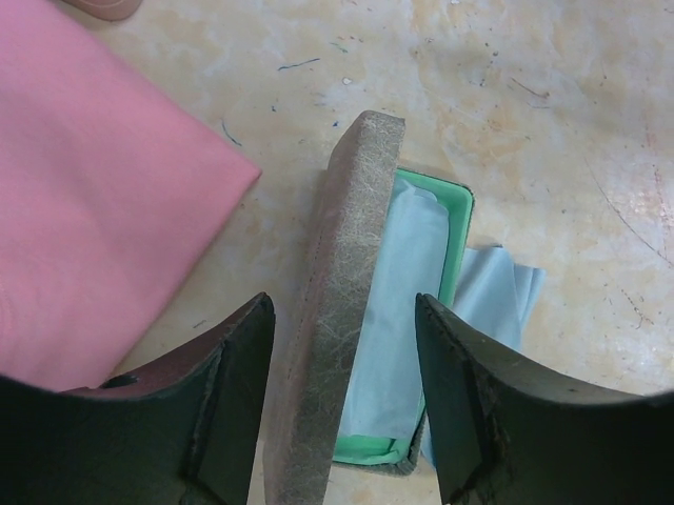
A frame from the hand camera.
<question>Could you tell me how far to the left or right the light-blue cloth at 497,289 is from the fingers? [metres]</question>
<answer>The left/right gap between the gripper fingers and the light-blue cloth at 497,289 measures 0.088 metres right.</answer>
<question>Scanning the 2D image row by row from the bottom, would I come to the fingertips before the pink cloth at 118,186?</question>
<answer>Yes.</answer>
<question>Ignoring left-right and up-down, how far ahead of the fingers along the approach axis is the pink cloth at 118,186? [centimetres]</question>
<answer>The pink cloth at 118,186 lies ahead of the gripper tips, along the gripper axis, by 6.4 centimetres.</answer>
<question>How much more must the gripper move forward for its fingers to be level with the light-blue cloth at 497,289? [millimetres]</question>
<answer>The approach depth from the fingertips to the light-blue cloth at 497,289 is about 56 millimetres.</answer>
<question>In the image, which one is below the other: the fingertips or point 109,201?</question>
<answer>The fingertips appear below point 109,201 in the image.</answer>
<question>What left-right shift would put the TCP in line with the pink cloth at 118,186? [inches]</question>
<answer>To line the gripper up with the pink cloth at 118,186, it needs to move 4.2 inches left.</answer>
